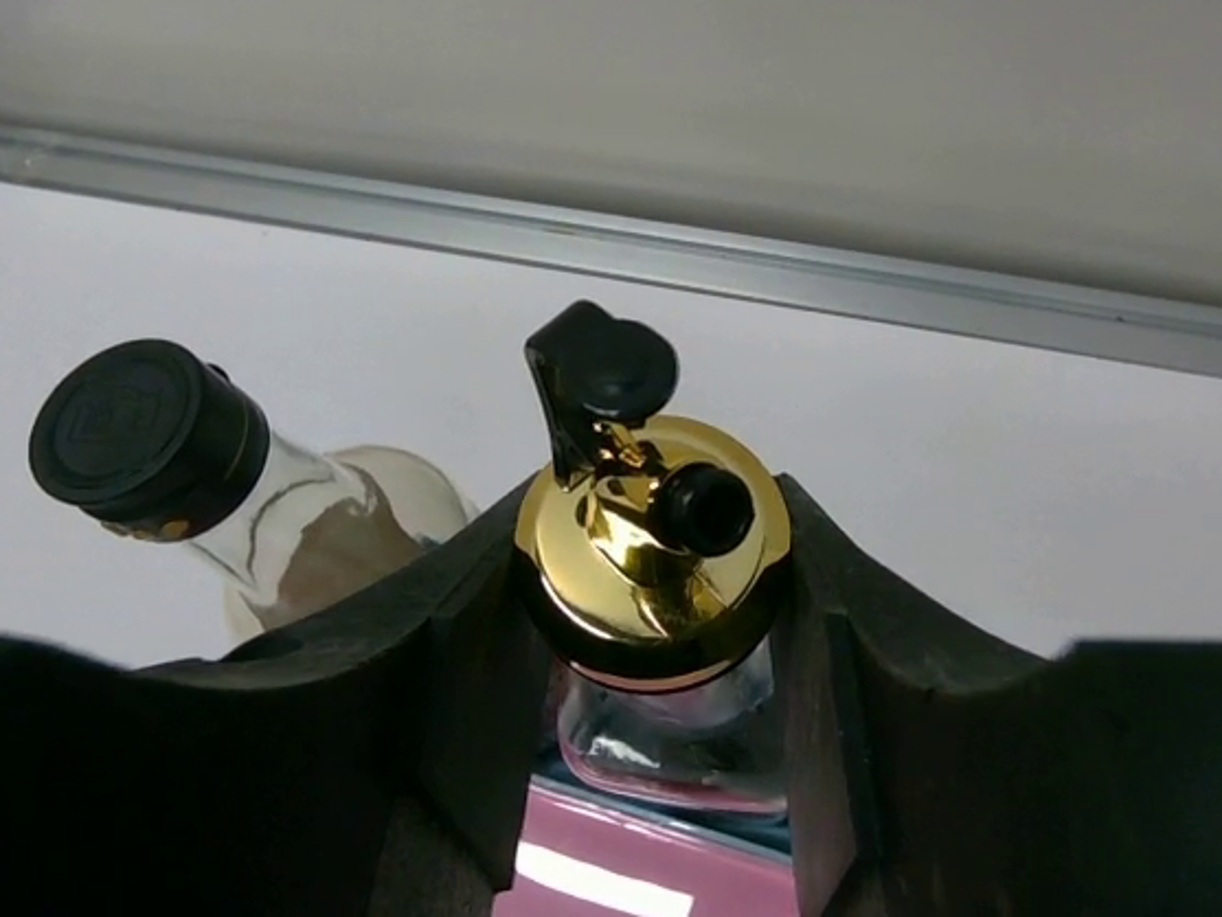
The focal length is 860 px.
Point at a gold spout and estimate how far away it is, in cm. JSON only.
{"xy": [635, 556], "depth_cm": 11.1}
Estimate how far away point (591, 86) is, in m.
0.416
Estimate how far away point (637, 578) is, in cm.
11.1
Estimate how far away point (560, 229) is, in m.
0.487
